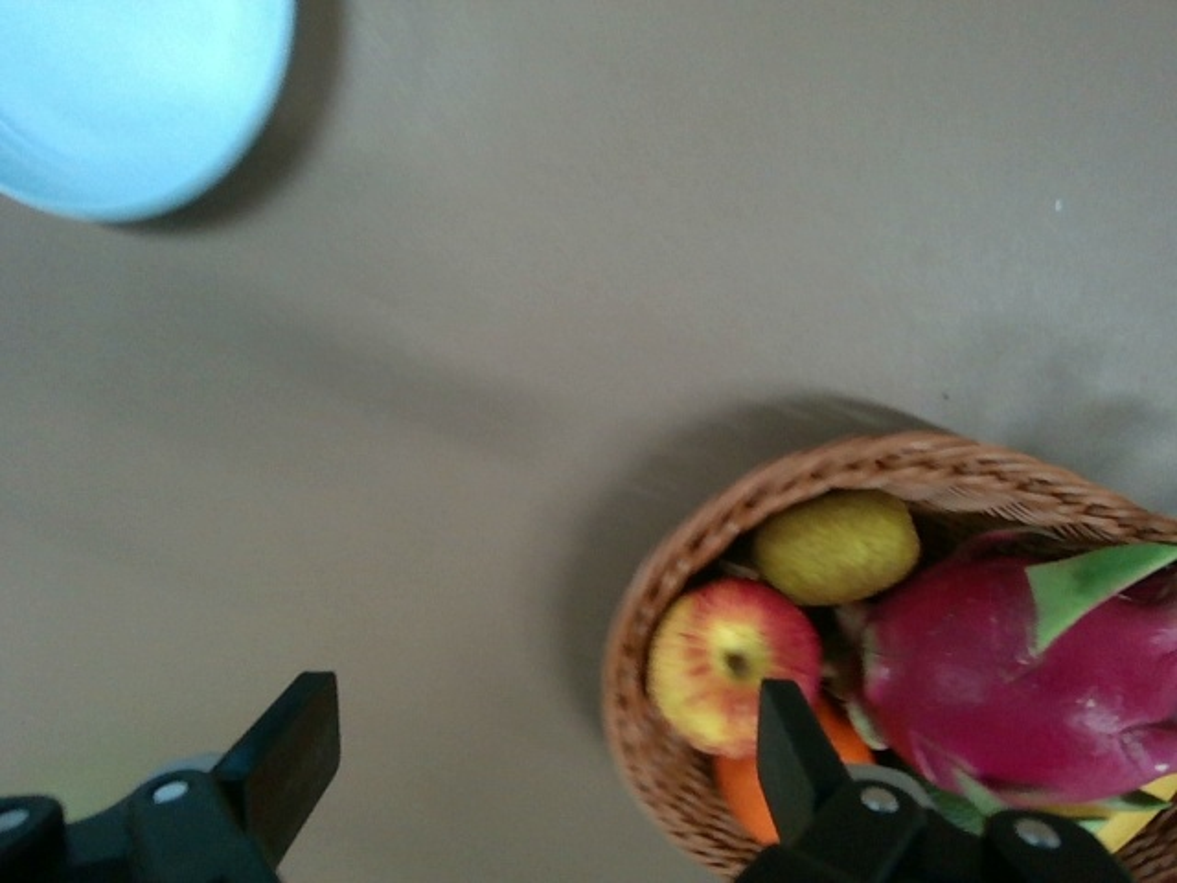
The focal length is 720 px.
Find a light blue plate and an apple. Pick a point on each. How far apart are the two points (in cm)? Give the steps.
Light blue plate: pixel (133, 100), depth ≈ 32.0 cm
Apple: pixel (732, 633), depth ≈ 29.0 cm
Offset across the image ≈ 35.3 cm
Depth offset = 32.0 - 29.0 = 3.0 cm
Distance = sqrt(offset across the image^2 + depth offset^2) = sqrt(35.3^2 + 3.0^2) = 35.4 cm
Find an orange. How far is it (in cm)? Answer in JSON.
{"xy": [738, 780], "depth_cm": 31.6}
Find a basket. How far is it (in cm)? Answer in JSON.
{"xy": [962, 486], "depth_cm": 29.0}
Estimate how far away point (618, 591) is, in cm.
37.7
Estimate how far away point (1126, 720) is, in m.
0.241
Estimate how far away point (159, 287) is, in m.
0.350
